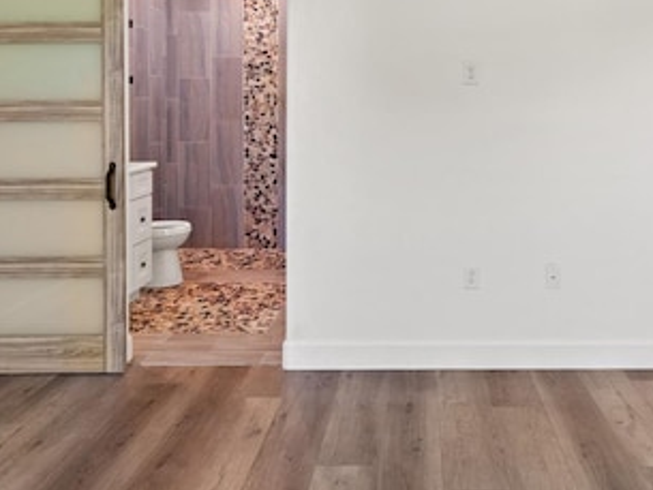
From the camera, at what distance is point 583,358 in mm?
4089

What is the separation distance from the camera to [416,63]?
160 inches

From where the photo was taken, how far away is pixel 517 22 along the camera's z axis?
13.1 ft

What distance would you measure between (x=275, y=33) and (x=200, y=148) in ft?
4.31

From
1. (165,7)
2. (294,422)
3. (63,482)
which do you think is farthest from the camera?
(165,7)

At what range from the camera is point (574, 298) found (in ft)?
13.4

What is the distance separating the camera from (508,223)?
410 cm

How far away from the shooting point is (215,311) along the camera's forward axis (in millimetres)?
5676

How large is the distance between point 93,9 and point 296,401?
7.19ft

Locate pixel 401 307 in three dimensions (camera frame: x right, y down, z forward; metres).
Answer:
(0.39, 0.32, 4.20)

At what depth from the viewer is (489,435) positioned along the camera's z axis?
10.6ft

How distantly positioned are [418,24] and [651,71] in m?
1.20

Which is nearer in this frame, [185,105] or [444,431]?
[444,431]

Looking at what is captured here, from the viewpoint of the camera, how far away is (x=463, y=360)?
416 centimetres

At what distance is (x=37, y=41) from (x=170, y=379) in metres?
1.81

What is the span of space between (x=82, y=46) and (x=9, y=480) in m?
2.21

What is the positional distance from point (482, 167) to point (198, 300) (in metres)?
2.72

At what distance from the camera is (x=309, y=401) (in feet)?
12.3

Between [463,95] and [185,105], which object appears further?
[185,105]

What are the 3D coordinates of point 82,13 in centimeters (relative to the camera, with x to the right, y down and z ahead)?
(-121, -116, 424)

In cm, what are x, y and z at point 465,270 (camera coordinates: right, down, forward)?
(71, 13, 414)

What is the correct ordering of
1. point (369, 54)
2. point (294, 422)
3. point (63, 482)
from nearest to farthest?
point (63, 482)
point (294, 422)
point (369, 54)

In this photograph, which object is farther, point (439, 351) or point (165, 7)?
point (165, 7)
